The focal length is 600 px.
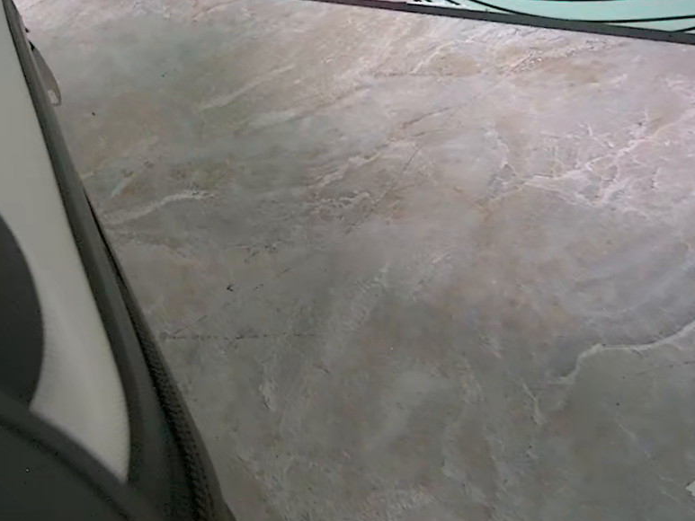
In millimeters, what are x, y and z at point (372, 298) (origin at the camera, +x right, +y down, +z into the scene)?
(9, 18, 298)

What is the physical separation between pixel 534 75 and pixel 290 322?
214 mm

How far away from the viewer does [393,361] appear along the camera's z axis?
0.28 metres

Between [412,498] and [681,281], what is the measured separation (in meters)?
0.15

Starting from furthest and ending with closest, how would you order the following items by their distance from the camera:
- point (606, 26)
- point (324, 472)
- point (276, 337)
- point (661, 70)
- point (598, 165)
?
point (606, 26) > point (661, 70) > point (598, 165) > point (276, 337) > point (324, 472)

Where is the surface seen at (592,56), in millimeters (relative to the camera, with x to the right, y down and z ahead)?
(136, -111, 406)

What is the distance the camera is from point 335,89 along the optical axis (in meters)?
0.41

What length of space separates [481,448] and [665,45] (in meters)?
0.27

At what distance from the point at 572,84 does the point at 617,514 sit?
23.6 centimetres

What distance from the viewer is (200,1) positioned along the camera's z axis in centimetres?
50.7

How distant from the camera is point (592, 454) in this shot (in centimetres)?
24.9

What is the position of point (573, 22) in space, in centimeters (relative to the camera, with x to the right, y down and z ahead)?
(13.9, -14.4, 44.9)

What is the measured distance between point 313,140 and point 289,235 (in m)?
0.07

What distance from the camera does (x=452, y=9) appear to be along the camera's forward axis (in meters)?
0.47

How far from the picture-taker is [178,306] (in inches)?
11.76

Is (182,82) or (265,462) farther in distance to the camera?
(182,82)

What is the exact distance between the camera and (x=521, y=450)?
0.819 ft

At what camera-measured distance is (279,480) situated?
24.1cm

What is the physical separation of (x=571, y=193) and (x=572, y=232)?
2.5cm

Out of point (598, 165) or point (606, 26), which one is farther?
point (606, 26)

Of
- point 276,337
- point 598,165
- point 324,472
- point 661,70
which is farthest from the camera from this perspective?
point 661,70

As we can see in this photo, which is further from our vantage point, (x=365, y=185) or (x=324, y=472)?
(x=365, y=185)

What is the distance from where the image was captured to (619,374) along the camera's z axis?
0.888 feet
